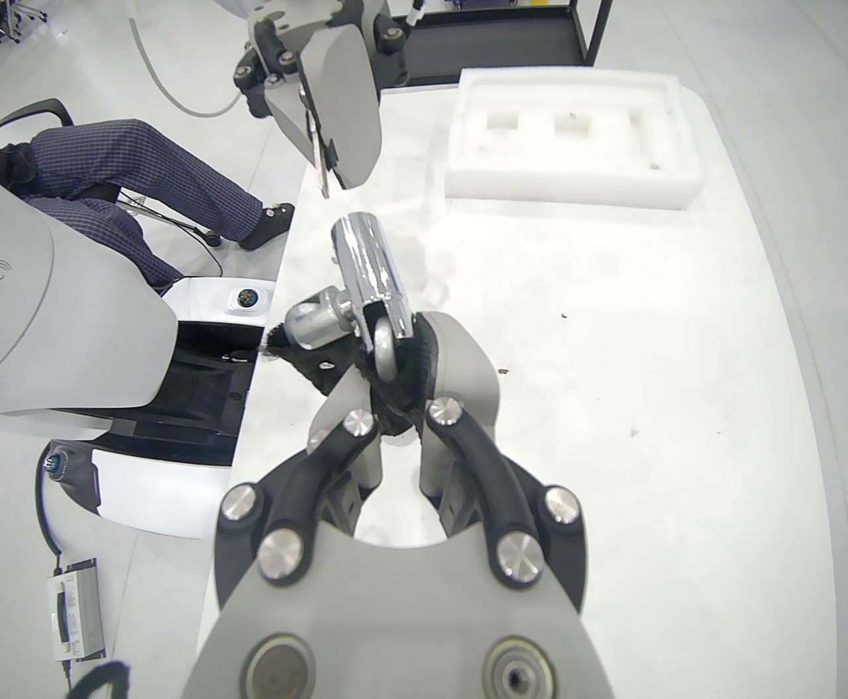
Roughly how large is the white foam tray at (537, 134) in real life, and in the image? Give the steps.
Real span ≈ 30.2 cm
Edges: (450, 128), (694, 142)
Span in pixels = √((694 − 450)² + (142 − 128)²) = 244 px
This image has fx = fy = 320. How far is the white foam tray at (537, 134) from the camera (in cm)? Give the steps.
Distance = focal length × real span ÷ span in pixels = 320 × 30.2 ÷ 244 = 39.6 cm
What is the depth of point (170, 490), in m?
0.613
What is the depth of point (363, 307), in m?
0.092
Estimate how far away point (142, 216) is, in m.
1.423
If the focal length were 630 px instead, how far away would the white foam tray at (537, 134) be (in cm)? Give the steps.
Distance = focal length × real span ÷ span in pixels = 630 × 30.2 ÷ 244 = 78.0 cm
